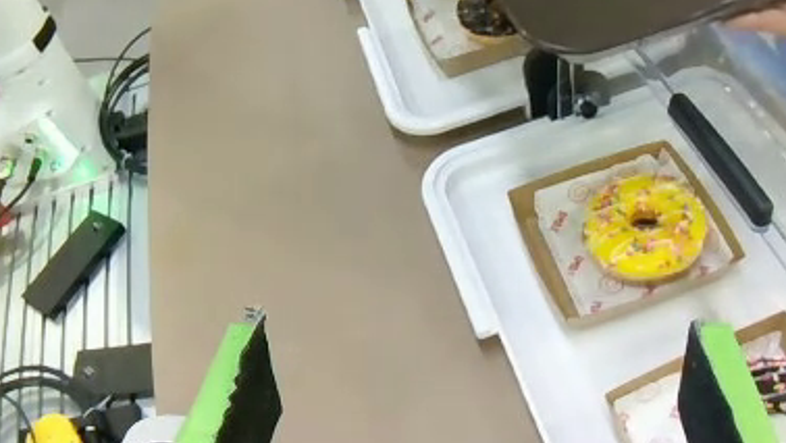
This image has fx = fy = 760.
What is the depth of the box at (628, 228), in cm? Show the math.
Real size ≈ 14.7 cm
Edges: (535, 264), (713, 197)
Size in pixels = √((713 − 535)² + (264 − 197)²) = 190 px
Depth = focal length × real size ÷ size in pixels = 760 × 14.7 ÷ 190 = 58.8 cm
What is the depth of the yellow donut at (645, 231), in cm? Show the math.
Real size ≈ 9.0 cm
Edges: (587, 219), (704, 238)
Size in pixels = √((704 − 587)² + (238 − 219)²) = 119 px
Depth = focal length × real size ÷ size in pixels = 760 × 9.0 ÷ 119 = 57.5 cm
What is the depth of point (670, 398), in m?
0.47
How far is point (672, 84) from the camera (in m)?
0.66
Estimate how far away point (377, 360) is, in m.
0.54
